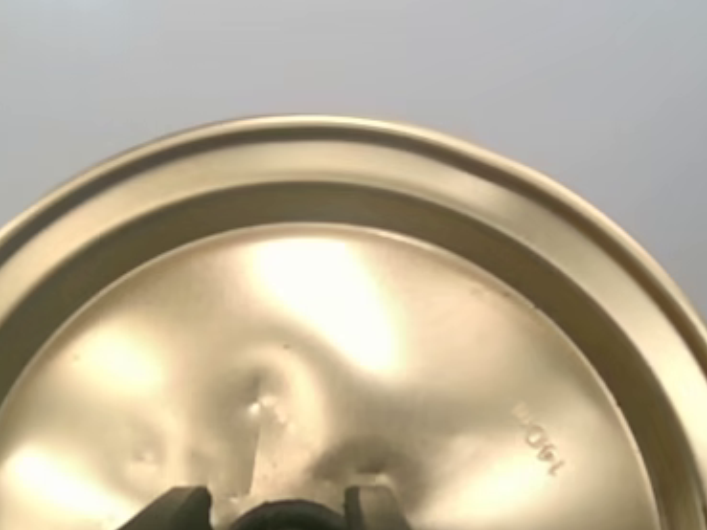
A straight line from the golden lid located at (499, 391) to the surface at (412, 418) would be 18 millimeters long.
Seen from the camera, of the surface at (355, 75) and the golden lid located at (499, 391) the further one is the surface at (355, 75).
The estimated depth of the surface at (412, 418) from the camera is 143 millimeters.
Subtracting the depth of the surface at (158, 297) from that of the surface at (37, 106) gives 258 millimeters.
